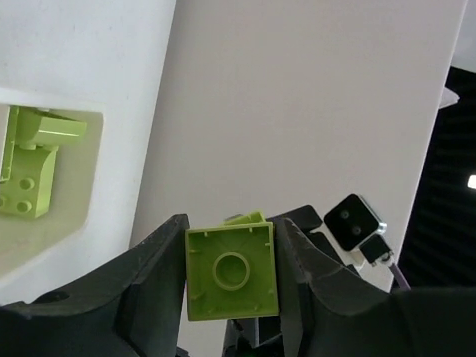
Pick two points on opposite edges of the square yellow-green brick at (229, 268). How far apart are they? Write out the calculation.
Actual size: about 3.2 cm
Endpoints: (227, 226), (233, 318)
Size in the image = sqrt((233 - 227)^2 + (318 - 226)^2) = 92 px
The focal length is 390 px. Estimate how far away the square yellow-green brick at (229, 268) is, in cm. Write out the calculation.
Distance = focal length * actual size / size in the image = 390 * 3.2 / 92 = 13.6 cm
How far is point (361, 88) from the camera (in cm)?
75.7
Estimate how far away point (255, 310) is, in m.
0.135
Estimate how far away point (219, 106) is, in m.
0.750
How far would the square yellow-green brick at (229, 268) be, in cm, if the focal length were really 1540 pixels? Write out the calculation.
Distance = focal length * actual size / size in the image = 1540 * 3.2 / 92 = 53.6 cm
